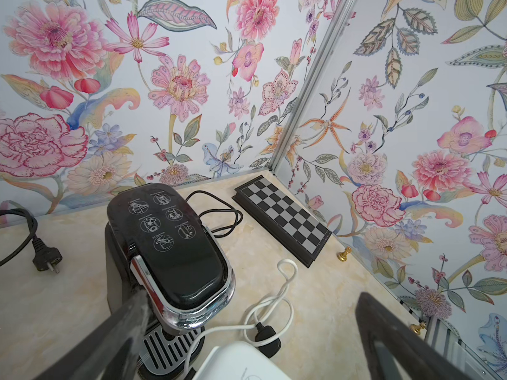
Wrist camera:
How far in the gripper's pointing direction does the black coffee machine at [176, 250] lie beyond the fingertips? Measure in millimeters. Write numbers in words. one hundred thirty millimetres
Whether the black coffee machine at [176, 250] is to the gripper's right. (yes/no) no
